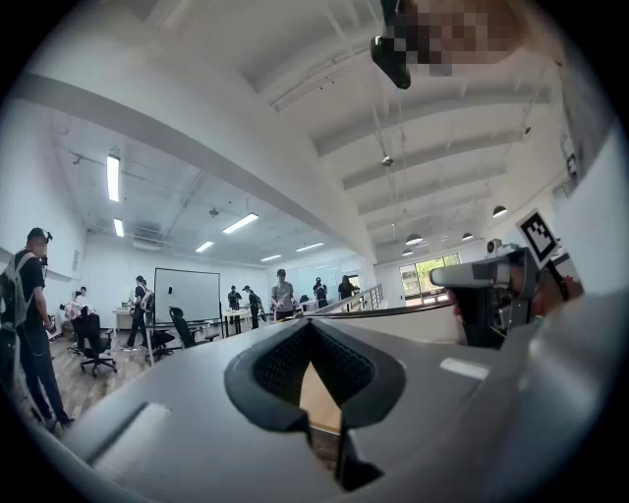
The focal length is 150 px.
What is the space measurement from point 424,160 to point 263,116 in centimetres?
372.7

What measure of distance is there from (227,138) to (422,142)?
4.000 m

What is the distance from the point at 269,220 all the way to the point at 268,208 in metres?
0.765

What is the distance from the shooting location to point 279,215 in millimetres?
4812

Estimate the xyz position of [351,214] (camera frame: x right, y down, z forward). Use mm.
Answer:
(1122, -957, 4017)

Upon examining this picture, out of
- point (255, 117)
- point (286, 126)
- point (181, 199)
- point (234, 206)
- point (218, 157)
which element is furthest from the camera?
point (234, 206)

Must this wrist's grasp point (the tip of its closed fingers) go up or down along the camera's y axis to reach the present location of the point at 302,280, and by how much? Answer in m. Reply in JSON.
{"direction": "down", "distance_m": 1.406}

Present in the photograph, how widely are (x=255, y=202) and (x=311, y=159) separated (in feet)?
7.444

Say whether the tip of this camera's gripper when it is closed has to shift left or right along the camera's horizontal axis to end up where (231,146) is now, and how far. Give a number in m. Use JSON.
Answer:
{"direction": "left", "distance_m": 0.613}

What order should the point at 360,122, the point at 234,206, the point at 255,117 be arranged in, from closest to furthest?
the point at 255,117 → the point at 360,122 → the point at 234,206

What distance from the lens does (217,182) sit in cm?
289.2

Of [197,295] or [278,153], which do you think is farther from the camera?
[197,295]

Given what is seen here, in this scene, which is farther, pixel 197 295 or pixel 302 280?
pixel 302 280

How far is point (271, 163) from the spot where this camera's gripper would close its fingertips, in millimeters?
1558

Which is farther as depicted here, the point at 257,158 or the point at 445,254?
the point at 445,254

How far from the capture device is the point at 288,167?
1582mm

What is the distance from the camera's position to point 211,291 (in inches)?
100.80

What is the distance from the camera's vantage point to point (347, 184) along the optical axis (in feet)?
12.333

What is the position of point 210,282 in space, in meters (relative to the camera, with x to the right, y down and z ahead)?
(-1.996, 0.673, 2.589)

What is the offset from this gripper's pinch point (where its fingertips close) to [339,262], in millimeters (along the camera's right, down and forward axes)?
(1220, 560, 6242)

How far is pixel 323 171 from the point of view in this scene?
8.919 ft

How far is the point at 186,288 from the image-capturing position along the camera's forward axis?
7.074ft

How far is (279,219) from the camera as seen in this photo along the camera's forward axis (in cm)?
506.1

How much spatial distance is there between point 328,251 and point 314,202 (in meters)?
4.710

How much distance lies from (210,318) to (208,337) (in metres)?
0.681

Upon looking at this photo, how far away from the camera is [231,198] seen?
3.580m

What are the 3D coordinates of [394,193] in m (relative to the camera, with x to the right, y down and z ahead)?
(2.650, -1.777, 4.198)
